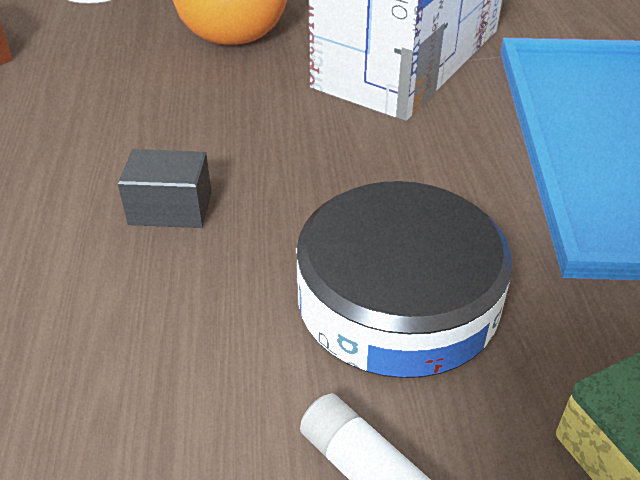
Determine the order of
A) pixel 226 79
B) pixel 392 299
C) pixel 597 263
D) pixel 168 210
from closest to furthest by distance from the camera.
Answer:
1. pixel 392 299
2. pixel 597 263
3. pixel 168 210
4. pixel 226 79

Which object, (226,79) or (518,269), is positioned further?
(226,79)

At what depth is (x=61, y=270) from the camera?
32.4 cm

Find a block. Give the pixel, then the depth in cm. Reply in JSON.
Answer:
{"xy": [165, 188], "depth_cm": 32.8}

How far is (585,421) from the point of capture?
0.792ft

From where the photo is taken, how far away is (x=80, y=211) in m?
0.353

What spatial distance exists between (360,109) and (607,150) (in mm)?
136

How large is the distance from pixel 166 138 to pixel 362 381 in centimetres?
18.9

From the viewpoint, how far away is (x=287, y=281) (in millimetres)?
319

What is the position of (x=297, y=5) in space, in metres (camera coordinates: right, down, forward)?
(-0.016, -0.166, 0.514)

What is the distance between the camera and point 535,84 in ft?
1.416

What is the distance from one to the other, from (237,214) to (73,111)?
0.135 meters

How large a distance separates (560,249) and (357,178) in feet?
0.348

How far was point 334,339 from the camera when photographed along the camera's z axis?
0.277m

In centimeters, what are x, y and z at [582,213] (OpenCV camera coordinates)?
(12.5, -1.3, 34.7)

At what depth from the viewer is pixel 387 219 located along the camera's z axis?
11.66 inches

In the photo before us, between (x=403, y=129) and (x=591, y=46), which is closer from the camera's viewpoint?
(x=403, y=129)

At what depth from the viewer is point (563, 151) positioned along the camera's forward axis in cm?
38.3
